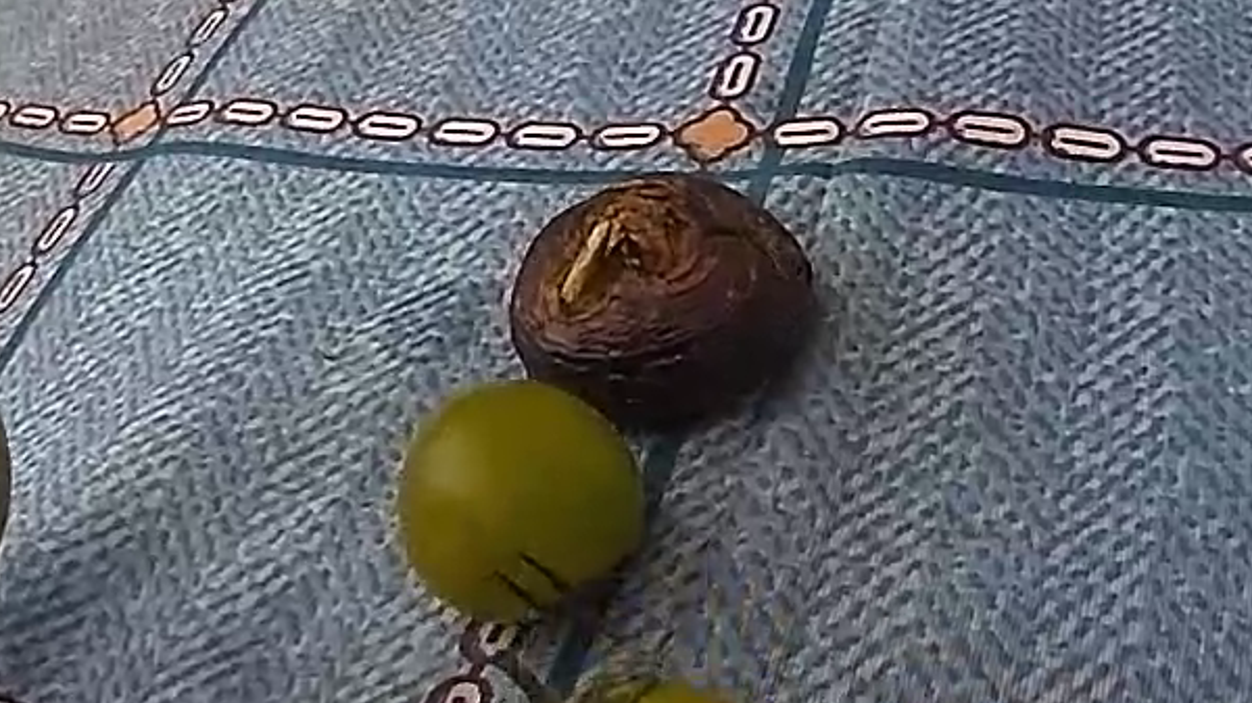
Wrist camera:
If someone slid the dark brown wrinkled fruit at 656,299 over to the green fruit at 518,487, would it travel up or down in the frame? Down.
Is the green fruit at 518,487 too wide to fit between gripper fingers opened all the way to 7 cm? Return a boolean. False
